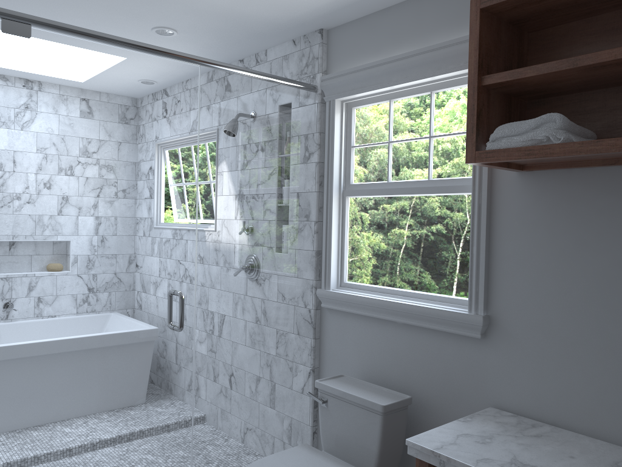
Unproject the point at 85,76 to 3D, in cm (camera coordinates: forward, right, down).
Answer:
(671, -281, -196)

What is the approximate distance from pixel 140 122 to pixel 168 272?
230cm

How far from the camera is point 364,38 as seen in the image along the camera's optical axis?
2745 mm

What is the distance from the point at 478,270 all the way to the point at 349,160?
1008 millimetres

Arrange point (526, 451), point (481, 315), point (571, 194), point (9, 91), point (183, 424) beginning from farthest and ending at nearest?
point (9, 91) > point (183, 424) > point (481, 315) > point (571, 194) > point (526, 451)

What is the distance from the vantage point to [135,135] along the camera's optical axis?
7040mm

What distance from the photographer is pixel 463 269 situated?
13906 millimetres

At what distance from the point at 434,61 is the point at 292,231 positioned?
12.4 ft

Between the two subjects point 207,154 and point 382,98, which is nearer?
point 382,98

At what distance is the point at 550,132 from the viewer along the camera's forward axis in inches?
65.8

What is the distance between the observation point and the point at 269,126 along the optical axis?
6.62 metres

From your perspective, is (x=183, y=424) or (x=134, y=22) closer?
(x=134, y=22)

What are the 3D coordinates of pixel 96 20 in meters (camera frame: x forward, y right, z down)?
(2.90, -1.15, -1.14)

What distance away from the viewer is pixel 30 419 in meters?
4.56

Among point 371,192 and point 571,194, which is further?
point 371,192

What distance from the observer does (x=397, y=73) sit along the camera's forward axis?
2.53 meters

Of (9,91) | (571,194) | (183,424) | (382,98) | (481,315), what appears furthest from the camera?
(9,91)

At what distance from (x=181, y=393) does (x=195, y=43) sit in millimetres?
3615

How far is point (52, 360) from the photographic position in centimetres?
476

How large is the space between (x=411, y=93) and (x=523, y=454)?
1.65 m

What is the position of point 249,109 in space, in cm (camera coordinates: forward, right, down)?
(672, -76, -155)

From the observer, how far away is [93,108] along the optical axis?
683cm

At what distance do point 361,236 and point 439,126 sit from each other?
3.73m
